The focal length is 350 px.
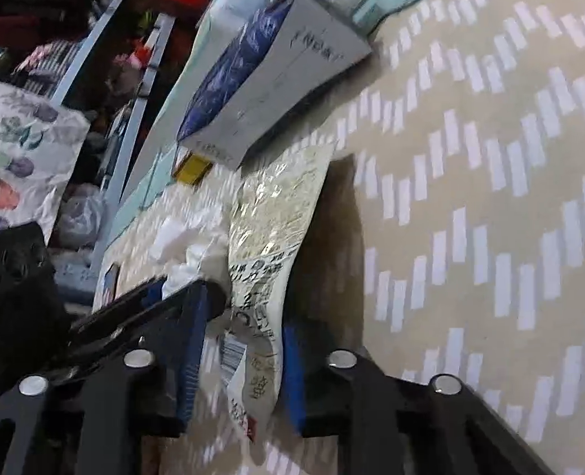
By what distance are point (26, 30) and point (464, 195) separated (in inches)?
76.36

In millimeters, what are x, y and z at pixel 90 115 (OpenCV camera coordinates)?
(-896, -548, 1300)

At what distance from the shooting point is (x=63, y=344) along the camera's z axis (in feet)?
0.55

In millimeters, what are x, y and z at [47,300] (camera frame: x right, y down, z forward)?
(-148, 42, 172)

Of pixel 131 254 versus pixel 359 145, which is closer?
pixel 359 145

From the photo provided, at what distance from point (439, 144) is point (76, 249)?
47.79 inches

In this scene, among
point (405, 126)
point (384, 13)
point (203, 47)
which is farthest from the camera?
point (203, 47)

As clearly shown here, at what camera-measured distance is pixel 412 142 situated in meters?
0.10

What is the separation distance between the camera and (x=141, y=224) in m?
0.42

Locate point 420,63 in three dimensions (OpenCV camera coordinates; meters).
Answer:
(0.047, -0.059, 0.106)

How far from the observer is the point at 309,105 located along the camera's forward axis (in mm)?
165

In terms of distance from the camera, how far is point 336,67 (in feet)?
0.46

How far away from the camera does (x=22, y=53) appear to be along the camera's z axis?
45.61 inches

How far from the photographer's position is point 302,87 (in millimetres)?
152

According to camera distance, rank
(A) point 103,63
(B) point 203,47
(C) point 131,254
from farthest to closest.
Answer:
1. (A) point 103,63
2. (B) point 203,47
3. (C) point 131,254

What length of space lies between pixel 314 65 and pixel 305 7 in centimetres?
2.9

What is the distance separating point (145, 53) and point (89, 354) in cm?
185.2

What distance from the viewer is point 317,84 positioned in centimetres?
15.0

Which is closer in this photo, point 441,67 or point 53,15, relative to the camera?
point 441,67

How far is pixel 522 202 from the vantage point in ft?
0.23

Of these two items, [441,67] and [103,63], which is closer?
[441,67]

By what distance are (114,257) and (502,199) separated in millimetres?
605

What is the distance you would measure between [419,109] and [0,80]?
1810 mm
